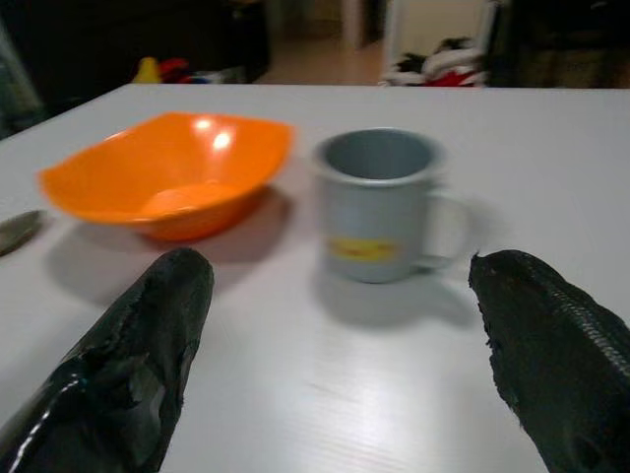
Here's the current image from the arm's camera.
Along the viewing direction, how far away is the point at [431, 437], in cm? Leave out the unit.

18.1

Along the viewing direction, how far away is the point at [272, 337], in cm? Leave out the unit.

23.2

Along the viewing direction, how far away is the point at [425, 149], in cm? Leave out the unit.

24.1

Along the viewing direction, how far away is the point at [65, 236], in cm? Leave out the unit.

33.0

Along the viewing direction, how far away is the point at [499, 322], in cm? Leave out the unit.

8.9

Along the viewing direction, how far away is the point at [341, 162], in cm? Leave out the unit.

27.3

